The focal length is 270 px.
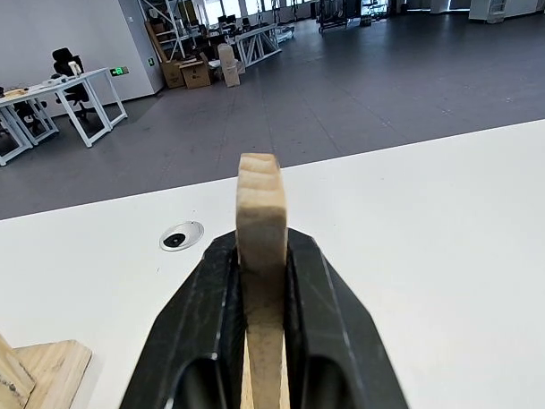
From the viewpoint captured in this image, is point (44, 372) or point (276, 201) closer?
point (276, 201)

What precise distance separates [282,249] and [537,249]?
29.7 centimetres

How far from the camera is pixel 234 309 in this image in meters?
0.062

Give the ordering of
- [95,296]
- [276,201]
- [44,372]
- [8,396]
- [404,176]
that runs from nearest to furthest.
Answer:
[276,201]
[8,396]
[44,372]
[95,296]
[404,176]

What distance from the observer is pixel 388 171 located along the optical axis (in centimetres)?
38.8

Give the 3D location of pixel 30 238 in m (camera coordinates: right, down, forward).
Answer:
(-0.378, 0.053, 0.414)

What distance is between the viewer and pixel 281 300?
75 millimetres

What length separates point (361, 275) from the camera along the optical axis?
10.07 inches

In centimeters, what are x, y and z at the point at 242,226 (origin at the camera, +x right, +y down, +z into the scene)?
(-0.8, 0.6, 6.7)

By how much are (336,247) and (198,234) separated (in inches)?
6.89

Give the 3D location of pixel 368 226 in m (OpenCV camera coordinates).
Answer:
(0.107, 0.025, 0.307)

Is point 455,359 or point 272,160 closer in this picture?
point 272,160

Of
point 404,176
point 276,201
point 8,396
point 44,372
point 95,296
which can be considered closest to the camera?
point 276,201

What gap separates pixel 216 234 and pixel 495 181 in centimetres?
34.4

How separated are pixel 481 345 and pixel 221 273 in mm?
219

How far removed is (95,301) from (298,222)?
0.242m

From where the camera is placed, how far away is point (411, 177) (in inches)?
14.46

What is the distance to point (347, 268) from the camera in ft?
0.867

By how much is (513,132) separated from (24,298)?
691 mm

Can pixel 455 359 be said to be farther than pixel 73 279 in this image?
No

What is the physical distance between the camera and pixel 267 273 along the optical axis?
0.233 feet

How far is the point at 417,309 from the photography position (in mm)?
220

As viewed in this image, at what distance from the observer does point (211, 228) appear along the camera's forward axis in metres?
0.353
